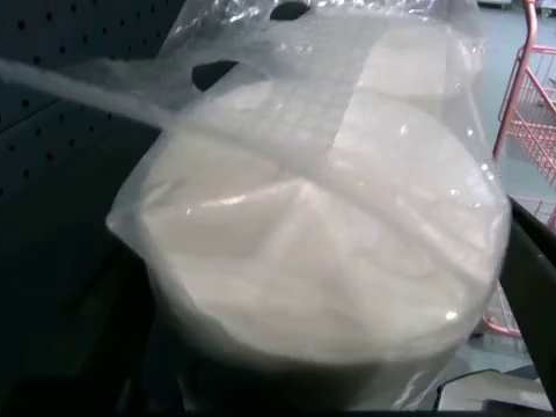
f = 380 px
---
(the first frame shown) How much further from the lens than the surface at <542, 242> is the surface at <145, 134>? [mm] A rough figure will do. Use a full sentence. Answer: From the camera, the surface at <145, 134> is more distant than the surface at <542, 242> by 304 mm.
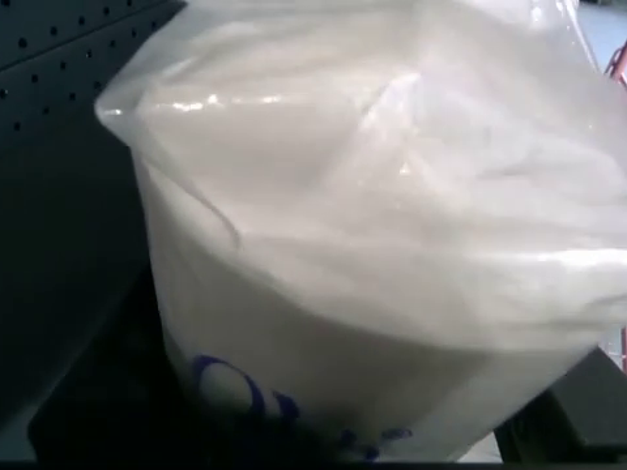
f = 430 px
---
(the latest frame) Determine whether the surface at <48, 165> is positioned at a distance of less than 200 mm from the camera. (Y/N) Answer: N
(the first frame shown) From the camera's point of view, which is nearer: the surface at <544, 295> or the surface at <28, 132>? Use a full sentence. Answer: Comparing the surface at <544, 295> and the surface at <28, 132>, the smaller distance from the camera belongs to the surface at <544, 295>.
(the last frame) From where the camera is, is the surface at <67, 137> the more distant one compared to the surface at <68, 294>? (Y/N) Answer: Y
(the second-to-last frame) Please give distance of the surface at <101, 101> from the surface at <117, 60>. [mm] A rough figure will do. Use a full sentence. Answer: A string stretched from the surface at <101, 101> to the surface at <117, 60> would measure 47 mm.
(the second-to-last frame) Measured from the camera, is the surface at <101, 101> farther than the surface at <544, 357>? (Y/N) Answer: Y
